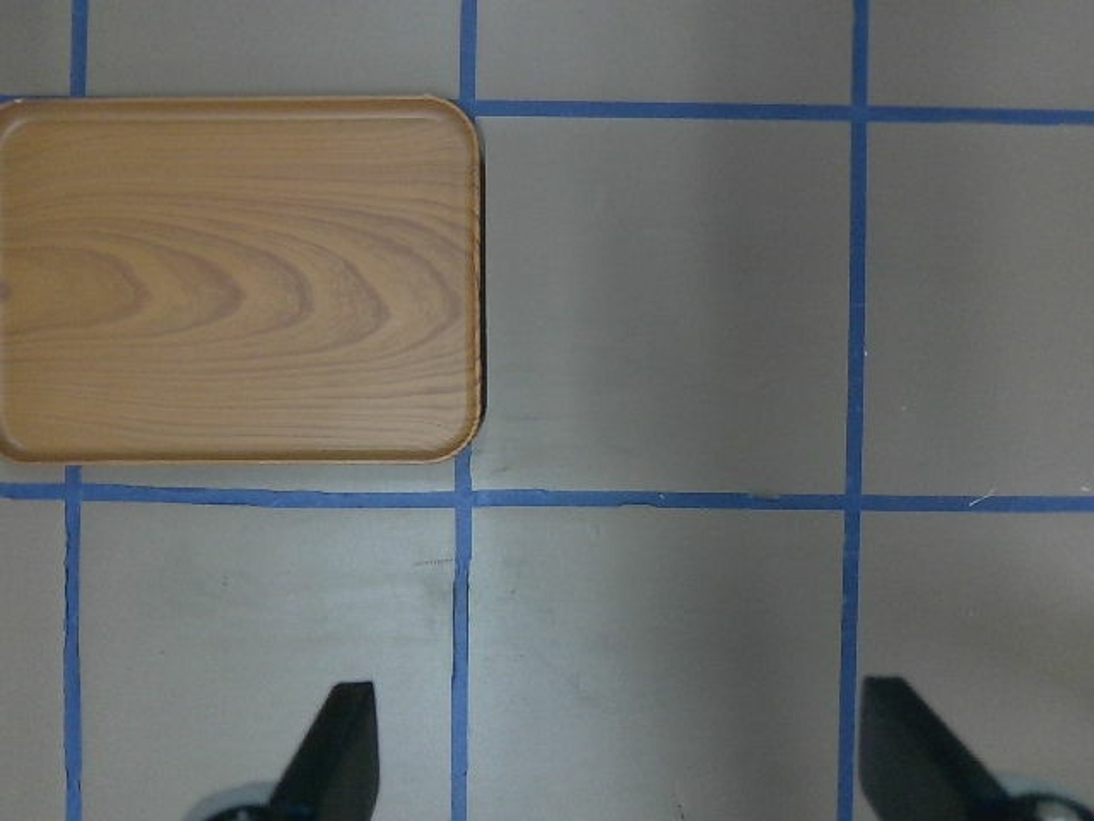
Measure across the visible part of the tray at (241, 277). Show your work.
Real span ≈ 22.2 cm
Opposite edges: (241, 100), (241, 459)
Span in pixels = 459 - 100 = 359 px
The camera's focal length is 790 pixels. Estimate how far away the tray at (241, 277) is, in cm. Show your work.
Depth = focal length * real span / span in pixels = 790 * 22.2 / 359 = 48.9 cm
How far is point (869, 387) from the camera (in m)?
0.494
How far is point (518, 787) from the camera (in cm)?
49.8
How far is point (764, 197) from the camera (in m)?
0.492
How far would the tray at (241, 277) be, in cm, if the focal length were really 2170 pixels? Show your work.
Depth = focal length * real span / span in pixels = 2170 * 22.2 / 359 = 134.2 cm
